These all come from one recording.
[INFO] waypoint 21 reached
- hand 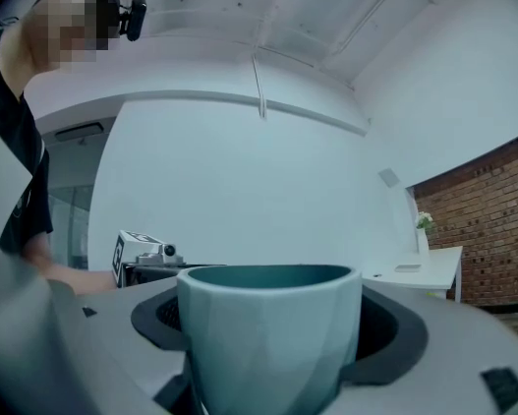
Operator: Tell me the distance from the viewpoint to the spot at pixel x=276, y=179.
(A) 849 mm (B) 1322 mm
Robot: (A) 849 mm
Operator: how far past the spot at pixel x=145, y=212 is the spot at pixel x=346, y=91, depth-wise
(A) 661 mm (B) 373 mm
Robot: (A) 661 mm
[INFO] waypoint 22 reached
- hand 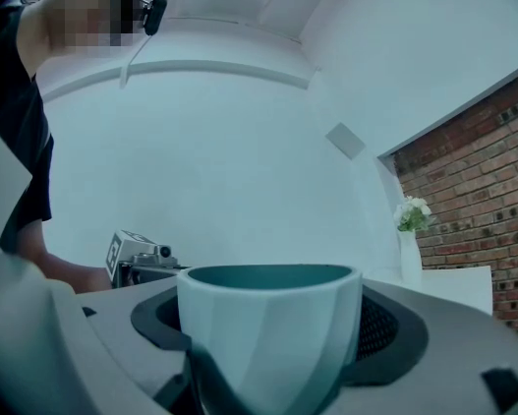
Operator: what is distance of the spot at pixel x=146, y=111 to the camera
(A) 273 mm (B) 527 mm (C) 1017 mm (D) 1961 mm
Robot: (B) 527 mm
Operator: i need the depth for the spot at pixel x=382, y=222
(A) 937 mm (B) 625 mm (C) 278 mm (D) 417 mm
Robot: (B) 625 mm
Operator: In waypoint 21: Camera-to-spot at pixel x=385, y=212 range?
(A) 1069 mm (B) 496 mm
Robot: (A) 1069 mm
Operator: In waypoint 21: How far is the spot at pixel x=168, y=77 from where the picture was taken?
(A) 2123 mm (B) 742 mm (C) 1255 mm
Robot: (B) 742 mm
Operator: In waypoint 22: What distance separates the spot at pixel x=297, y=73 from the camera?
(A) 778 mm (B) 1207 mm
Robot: (A) 778 mm
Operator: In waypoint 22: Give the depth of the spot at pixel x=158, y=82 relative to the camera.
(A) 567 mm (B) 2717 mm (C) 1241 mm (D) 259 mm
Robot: (A) 567 mm
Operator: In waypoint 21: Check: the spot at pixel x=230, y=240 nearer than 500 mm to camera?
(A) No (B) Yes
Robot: (A) No
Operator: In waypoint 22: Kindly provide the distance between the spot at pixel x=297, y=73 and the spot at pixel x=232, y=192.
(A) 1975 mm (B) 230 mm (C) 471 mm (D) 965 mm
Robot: (D) 965 mm
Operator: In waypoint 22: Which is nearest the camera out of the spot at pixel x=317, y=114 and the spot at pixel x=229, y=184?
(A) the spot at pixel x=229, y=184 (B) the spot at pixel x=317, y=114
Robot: (A) the spot at pixel x=229, y=184
